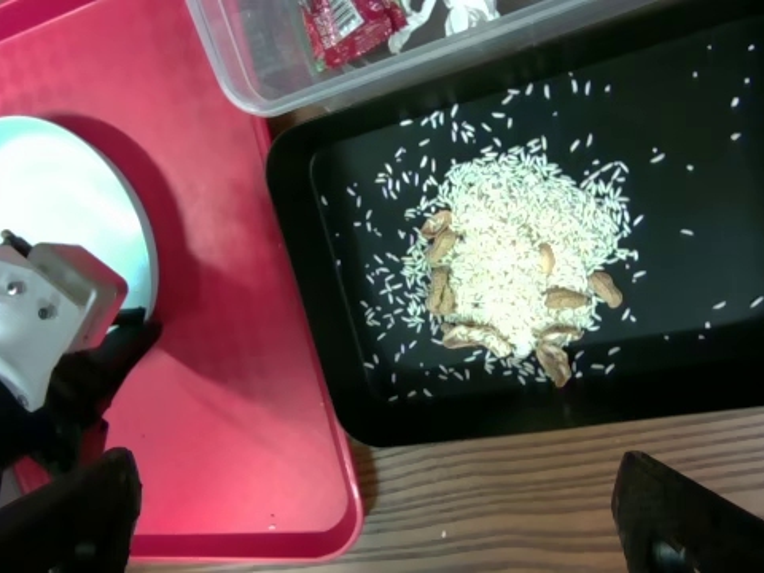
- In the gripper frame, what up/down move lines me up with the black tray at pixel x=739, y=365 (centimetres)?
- 8.1cm down
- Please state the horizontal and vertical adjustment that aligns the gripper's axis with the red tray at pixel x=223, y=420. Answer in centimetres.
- 11.1cm left, 17.2cm down
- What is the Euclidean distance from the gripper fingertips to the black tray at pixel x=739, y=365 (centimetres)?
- 26.3cm
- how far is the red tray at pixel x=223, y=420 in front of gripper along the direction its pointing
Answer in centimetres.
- 22.5cm
